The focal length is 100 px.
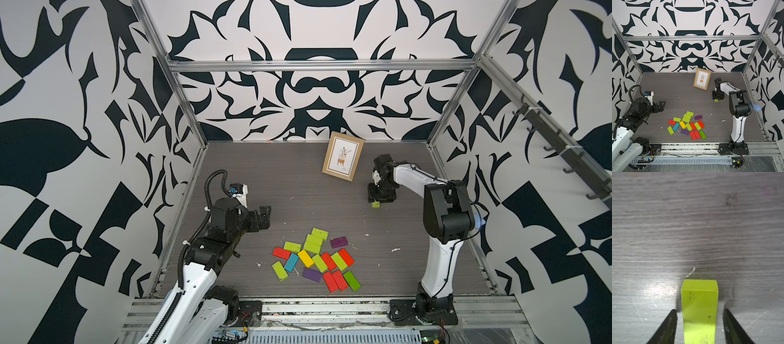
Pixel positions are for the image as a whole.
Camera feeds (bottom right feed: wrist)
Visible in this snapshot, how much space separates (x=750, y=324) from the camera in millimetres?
92

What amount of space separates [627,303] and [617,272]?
32mm

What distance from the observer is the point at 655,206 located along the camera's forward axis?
0.069 m

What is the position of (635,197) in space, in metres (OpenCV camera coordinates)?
(-0.043, -0.039, 0.068)

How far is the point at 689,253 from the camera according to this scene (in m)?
0.077

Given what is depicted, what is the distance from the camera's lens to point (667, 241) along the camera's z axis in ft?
0.249

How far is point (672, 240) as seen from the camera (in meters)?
0.075

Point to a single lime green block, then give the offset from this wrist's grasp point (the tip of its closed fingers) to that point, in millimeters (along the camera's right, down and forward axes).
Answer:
(699, 300), offset (-4, -22, -22)

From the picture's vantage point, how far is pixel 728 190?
6.2cm

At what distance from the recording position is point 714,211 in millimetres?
66

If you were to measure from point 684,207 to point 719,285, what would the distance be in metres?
0.063

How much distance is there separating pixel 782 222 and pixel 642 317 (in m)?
0.148

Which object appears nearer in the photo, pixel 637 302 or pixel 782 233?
pixel 782 233

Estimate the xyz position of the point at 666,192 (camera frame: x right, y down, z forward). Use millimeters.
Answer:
(-21, -41, 66)

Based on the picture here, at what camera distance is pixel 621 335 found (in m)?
0.116

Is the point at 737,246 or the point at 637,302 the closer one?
the point at 737,246

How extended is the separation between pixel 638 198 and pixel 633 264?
0.161 feet
